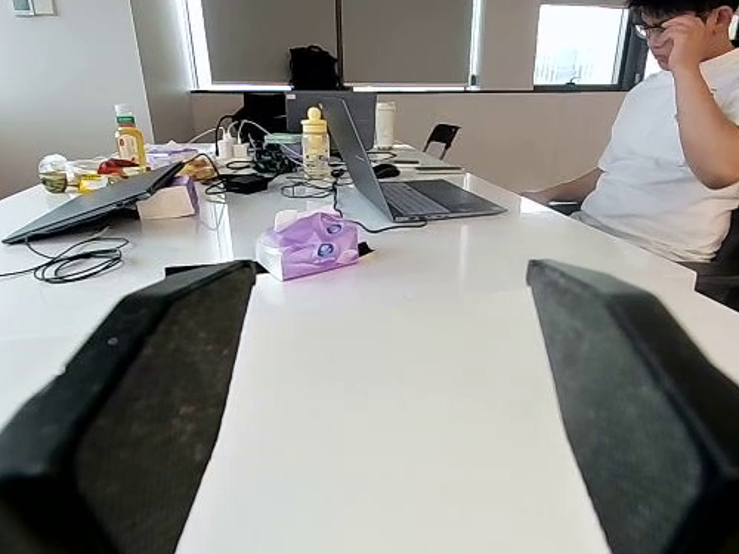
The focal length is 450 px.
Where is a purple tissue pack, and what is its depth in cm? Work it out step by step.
Location: (308, 244)
Edge pixels: (256, 252), (359, 231)
Apparent size = √((359 − 256)² + (252 − 231)²) = 105 px
True size ≈ 14.6 cm
Distance from the camera = focal length × true size ÷ apparent size = 450 × 14.6 ÷ 105 = 62.6 cm
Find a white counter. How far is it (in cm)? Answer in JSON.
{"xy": [387, 473], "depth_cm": 30.0}
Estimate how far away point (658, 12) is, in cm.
90.8
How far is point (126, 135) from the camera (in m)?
1.147
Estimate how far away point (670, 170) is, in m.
1.007
